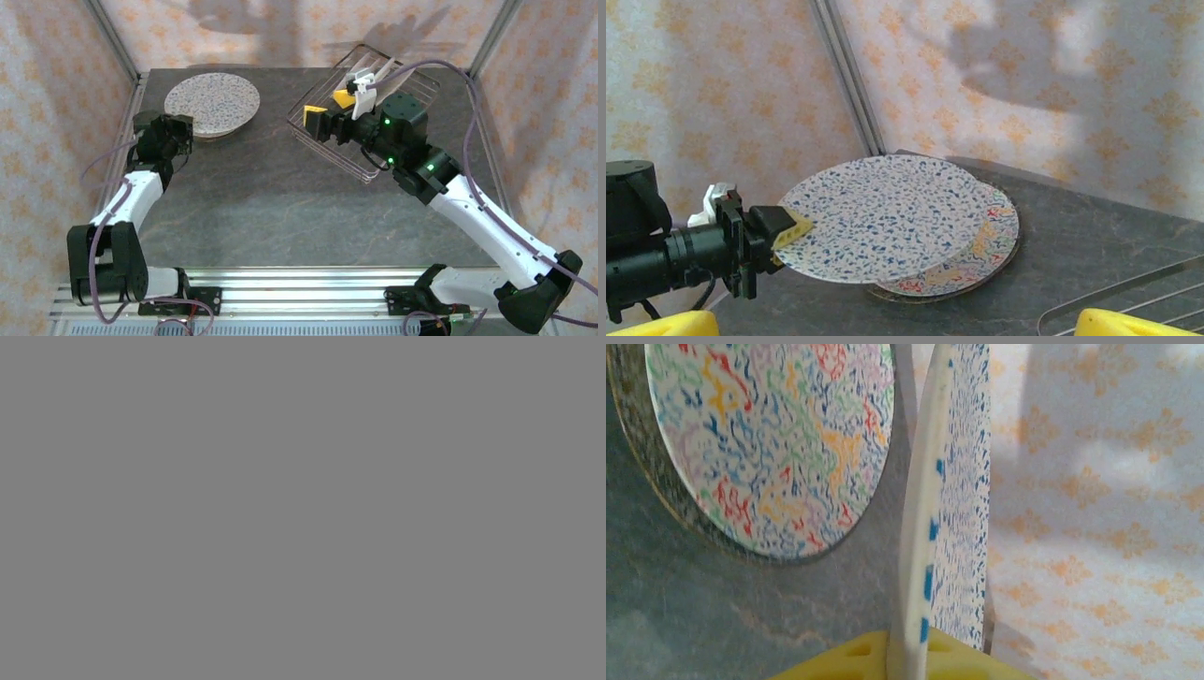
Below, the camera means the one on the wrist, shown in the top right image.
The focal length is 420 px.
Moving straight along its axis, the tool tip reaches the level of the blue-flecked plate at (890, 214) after 34 cm.
